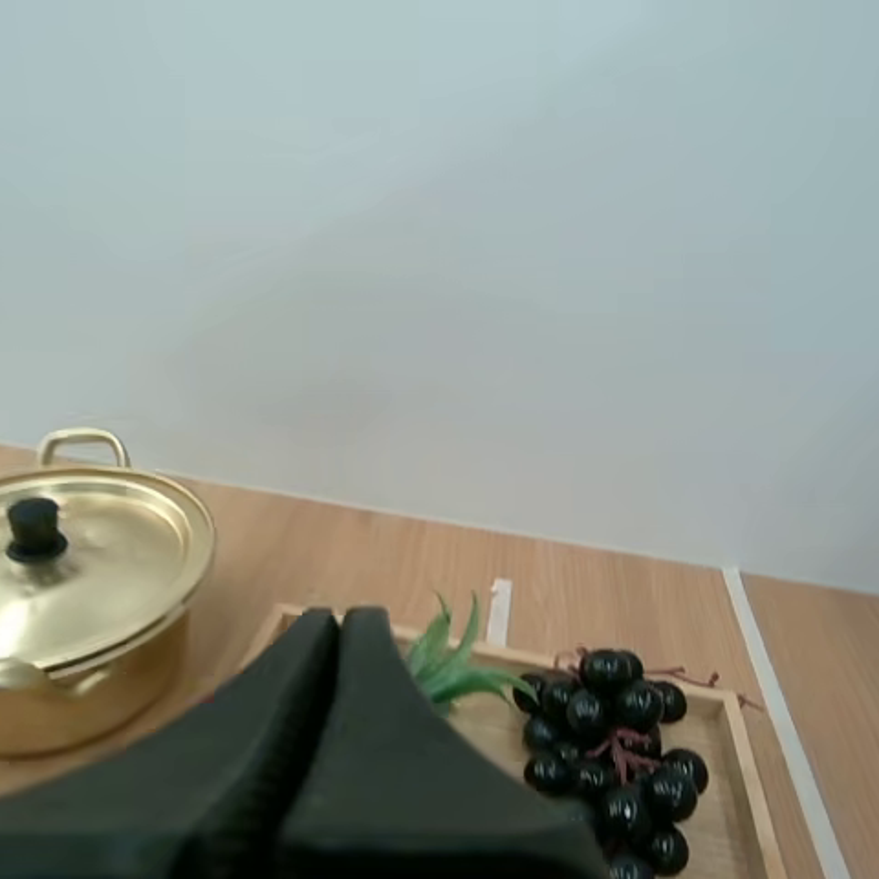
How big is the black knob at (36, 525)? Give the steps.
Actual size: about 3.1 cm
Opposite edges: (35, 498), (38, 560)
Size in the image = sqrt((38 - 35)^2 + (560 - 498)^2) = 62 px
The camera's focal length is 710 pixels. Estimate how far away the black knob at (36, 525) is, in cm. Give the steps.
Distance from the camera = focal length * actual size / size in the image = 710 * 3.1 / 62 = 35.5 cm
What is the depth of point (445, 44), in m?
0.39
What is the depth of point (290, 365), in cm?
50.9
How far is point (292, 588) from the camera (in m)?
0.46
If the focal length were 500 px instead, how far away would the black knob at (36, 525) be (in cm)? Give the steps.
Distance from the camera = focal length * actual size / size in the image = 500 * 3.1 / 62 = 25.0 cm
